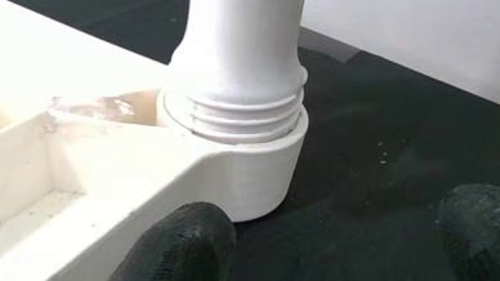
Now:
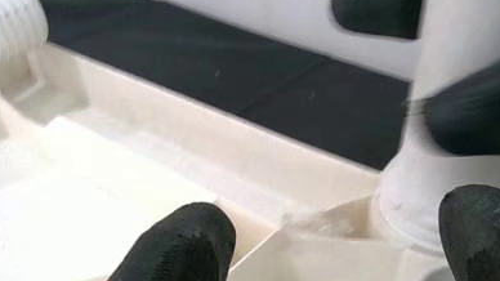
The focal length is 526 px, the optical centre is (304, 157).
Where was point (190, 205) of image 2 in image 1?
on the gripper
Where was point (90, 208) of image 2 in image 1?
out of view
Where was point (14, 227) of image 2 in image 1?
out of view
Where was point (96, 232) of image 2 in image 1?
out of view
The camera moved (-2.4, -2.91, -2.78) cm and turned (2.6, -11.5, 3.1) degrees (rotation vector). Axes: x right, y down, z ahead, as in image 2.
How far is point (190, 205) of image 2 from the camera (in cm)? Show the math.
Match in image 1: it moves with the camera, so can't triangulate
Depth by eye ~ 10.0 cm
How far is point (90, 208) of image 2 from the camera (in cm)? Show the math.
Match in image 1: out of view, so can't triangulate
Depth by eye ~ 28.3 cm
